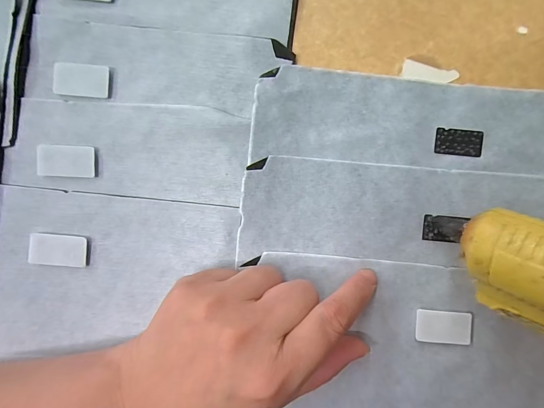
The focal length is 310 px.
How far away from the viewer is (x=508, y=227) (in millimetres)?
142

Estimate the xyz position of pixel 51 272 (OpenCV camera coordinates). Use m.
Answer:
(-0.134, 0.041, 0.203)

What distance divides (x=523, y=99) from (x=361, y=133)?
4.04 inches

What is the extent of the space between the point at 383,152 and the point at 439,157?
3.5 centimetres

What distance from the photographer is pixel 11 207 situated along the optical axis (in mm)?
201

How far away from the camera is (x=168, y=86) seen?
19.6 cm

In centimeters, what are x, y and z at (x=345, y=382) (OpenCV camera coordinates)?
(4.6, 11.0, 19.4)

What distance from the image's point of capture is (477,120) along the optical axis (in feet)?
0.609

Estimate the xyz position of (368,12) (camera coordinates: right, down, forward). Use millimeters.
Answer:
(61, -120, 189)

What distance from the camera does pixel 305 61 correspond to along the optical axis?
0.192 meters

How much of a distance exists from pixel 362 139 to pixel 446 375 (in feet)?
0.504

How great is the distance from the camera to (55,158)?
0.200 meters

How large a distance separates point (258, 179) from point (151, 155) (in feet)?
0.226

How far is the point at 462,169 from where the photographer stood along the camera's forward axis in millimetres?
187

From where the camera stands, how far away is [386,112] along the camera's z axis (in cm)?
19.0

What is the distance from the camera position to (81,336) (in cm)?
20.6

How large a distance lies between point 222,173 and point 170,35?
90 millimetres

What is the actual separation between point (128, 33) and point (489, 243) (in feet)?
0.769
